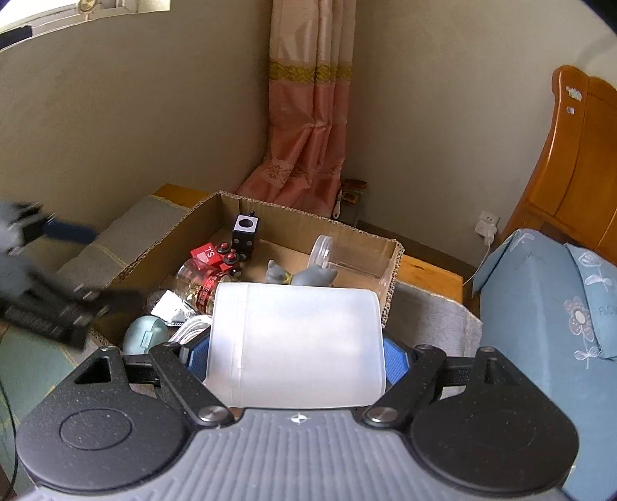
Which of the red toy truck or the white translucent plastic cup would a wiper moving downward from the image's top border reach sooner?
the red toy truck
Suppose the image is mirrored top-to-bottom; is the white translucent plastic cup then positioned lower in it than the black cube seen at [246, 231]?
no
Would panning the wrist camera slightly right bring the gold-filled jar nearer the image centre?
no
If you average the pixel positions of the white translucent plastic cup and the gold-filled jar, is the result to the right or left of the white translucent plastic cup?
left
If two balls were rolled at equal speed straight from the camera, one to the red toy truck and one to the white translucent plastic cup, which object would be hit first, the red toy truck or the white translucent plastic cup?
the white translucent plastic cup
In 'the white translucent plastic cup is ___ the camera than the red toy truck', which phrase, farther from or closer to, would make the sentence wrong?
farther from
